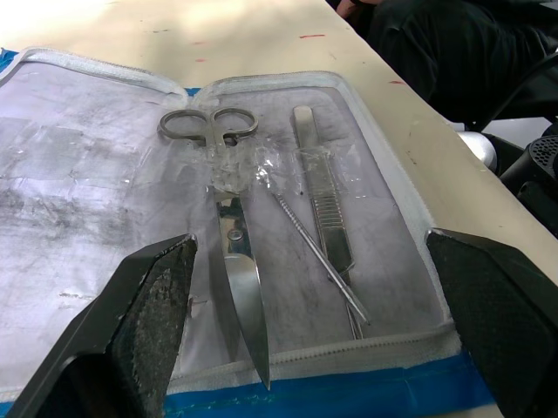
* **camera distance difference the point at 72,127 vs the point at 444,320:** 0.05m
* **the point at 539,171 behind the point at 467,266 (depth):** 0.16m
* **depth diff the point at 5,70 - the thin probe near 319,254:** 0.05m
* **depth to the point at 254,230:** 0.11m
